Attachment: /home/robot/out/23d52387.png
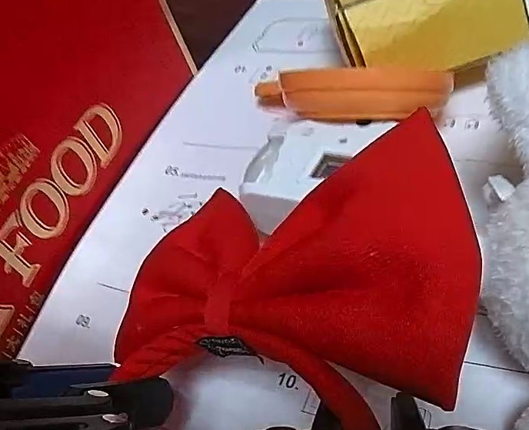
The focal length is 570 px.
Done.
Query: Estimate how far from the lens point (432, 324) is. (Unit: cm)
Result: About 12.1 cm.
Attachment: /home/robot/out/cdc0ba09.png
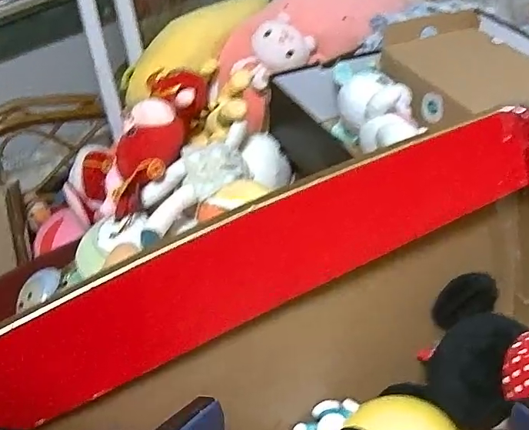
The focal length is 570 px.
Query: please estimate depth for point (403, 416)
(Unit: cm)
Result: About 39.9 cm.
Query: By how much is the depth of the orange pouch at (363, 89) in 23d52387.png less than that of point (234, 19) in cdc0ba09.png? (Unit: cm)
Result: 100.1 cm.
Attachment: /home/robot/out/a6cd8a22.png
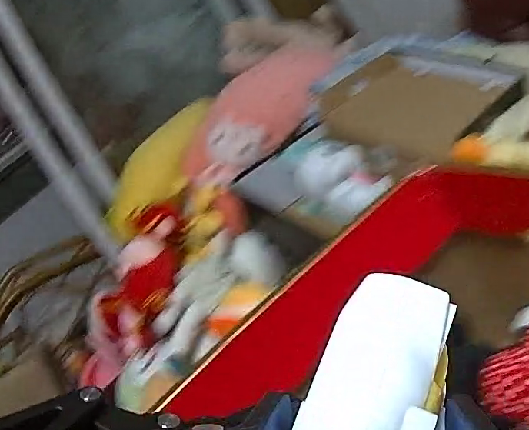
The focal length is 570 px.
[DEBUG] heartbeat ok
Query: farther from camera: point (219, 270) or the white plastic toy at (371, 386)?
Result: Point (219, 270).
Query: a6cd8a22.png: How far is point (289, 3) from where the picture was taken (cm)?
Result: About 173.7 cm.
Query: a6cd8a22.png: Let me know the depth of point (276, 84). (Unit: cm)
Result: About 136.4 cm.
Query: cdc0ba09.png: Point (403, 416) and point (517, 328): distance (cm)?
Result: About 12.0 cm.
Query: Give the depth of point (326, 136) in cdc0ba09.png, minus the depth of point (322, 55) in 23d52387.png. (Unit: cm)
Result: 42.6 cm.
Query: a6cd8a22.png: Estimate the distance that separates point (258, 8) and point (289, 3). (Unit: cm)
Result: About 11.6 cm.
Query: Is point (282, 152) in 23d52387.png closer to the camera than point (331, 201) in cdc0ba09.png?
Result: Yes.
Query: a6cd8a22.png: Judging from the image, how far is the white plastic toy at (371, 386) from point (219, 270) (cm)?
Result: About 86.6 cm.
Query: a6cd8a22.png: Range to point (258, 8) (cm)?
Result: About 180.2 cm.
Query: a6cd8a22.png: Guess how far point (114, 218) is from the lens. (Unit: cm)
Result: About 127.5 cm.
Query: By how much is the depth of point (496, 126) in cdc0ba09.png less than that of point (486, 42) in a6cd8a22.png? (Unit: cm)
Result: 90.2 cm.
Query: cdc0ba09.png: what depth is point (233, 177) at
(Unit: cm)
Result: About 89.2 cm.
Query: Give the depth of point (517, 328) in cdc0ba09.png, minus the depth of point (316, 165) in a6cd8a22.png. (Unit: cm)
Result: -58.9 cm.
